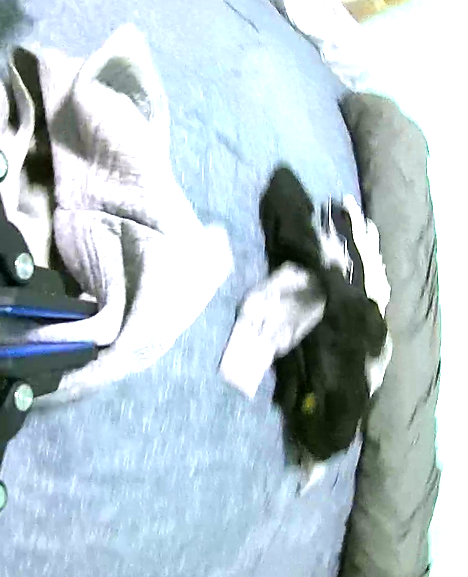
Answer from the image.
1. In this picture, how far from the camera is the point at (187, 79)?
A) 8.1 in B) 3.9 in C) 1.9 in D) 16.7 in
D) 16.7 in
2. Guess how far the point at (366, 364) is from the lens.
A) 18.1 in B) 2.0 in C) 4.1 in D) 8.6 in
A) 18.1 in
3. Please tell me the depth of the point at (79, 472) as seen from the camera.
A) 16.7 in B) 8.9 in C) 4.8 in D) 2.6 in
B) 8.9 in
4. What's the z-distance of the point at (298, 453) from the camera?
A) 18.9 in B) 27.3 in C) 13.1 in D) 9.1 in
A) 18.9 in
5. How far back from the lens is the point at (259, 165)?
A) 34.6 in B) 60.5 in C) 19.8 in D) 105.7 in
C) 19.8 in
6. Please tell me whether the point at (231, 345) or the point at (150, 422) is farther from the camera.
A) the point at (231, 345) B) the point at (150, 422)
A) the point at (231, 345)
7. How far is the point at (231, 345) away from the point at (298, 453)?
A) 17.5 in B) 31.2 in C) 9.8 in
C) 9.8 in
